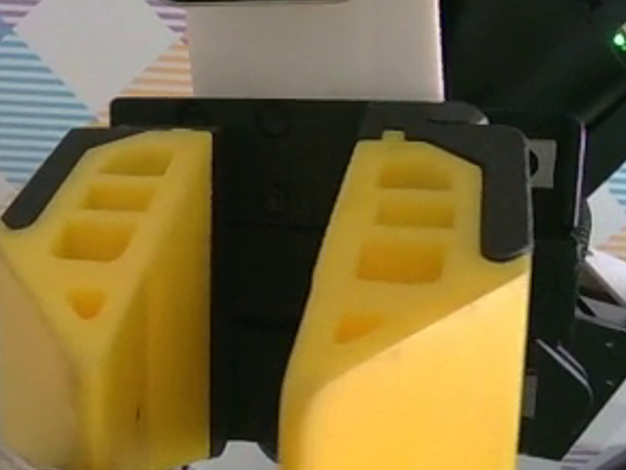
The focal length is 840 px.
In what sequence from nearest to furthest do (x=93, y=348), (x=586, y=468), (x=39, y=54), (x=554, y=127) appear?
1. (x=93, y=348)
2. (x=554, y=127)
3. (x=39, y=54)
4. (x=586, y=468)

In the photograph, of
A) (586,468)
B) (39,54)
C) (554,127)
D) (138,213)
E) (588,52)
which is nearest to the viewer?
(138,213)

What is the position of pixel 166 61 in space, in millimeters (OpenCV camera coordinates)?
(-110, -130, 622)

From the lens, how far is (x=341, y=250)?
108mm

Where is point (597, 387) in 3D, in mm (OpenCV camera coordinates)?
(90, 49, 280)

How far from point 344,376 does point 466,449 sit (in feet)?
0.069

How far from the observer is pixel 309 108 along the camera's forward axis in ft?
0.511

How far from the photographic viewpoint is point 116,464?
96 millimetres

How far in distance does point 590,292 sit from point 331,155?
179mm

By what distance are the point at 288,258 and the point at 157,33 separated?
49.1 centimetres

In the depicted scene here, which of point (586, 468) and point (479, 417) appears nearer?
point (479, 417)

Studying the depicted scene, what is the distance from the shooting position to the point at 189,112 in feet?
0.521

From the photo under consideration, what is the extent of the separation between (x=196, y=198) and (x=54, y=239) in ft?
0.082

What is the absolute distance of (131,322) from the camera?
101 millimetres

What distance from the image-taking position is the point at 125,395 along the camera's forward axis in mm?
99

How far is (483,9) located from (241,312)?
4.42 inches

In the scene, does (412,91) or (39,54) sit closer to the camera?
(412,91)

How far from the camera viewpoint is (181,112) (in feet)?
0.522

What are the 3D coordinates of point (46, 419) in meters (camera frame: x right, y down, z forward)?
(-0.032, 0.022, 0.098)

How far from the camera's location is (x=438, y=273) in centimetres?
10.7

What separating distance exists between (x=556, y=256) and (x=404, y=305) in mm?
75

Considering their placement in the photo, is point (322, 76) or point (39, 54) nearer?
point (322, 76)

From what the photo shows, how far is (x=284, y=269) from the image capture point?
0.529 ft
